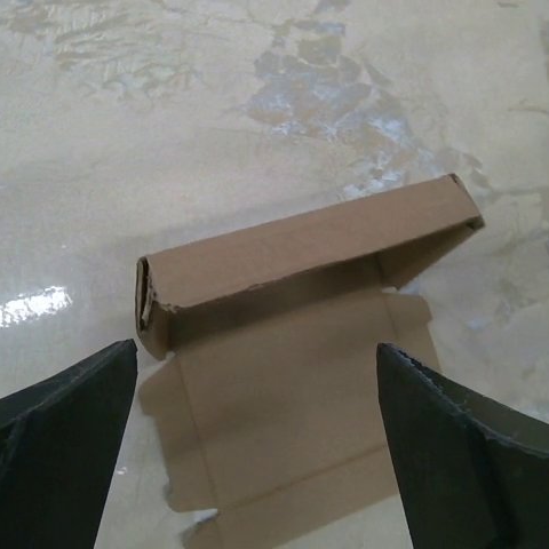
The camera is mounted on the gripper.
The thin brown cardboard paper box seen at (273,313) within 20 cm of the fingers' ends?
Yes
